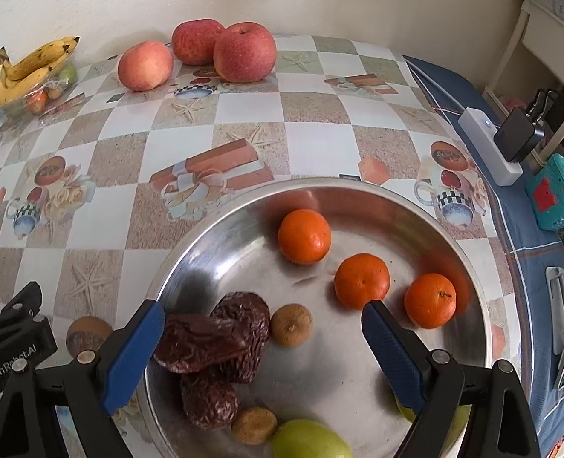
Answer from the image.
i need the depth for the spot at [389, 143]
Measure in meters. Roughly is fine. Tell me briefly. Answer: The distance from the camera to the spot at [389, 143] is 0.22 m.
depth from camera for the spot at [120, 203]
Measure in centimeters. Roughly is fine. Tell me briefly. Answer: The depth of the spot at [120, 203] is 18 cm.
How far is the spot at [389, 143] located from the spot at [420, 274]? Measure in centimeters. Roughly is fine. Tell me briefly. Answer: The distance of the spot at [389, 143] from the spot at [420, 274] is about 12 cm.
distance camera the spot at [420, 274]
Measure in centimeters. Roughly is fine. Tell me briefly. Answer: Looking through the camera, the spot at [420, 274] is about 17 cm away.
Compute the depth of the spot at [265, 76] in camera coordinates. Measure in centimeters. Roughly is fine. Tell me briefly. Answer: From the viewpoint of this photo, the spot at [265, 76] is 28 cm away.
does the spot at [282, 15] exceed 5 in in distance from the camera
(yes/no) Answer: yes
